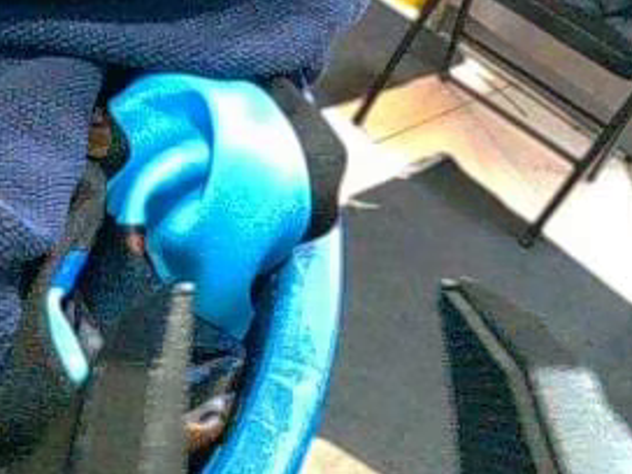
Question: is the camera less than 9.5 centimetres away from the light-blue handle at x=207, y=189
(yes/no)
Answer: no

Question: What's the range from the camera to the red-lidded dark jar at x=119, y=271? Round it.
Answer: no red-lidded dark jar in this image

